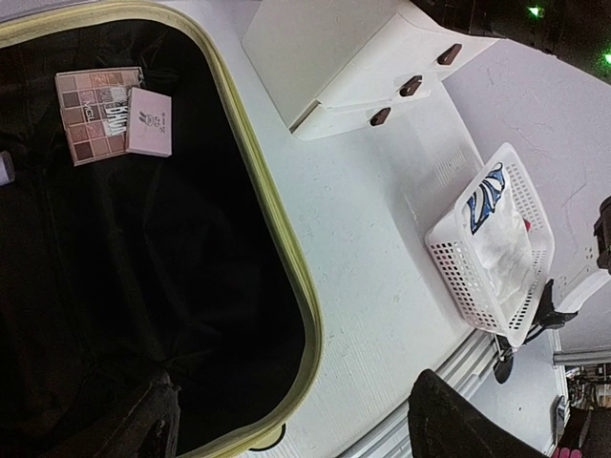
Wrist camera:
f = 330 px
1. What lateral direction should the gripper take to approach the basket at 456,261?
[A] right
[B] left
A
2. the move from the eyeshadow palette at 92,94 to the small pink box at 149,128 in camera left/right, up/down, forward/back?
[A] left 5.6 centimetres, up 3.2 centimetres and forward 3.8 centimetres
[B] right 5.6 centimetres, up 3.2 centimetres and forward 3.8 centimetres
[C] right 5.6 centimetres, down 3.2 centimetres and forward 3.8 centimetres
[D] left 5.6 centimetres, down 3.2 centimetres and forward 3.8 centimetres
C
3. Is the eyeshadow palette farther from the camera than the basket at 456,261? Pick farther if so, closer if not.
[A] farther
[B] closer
B
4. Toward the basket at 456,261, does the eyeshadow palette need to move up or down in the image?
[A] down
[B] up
A
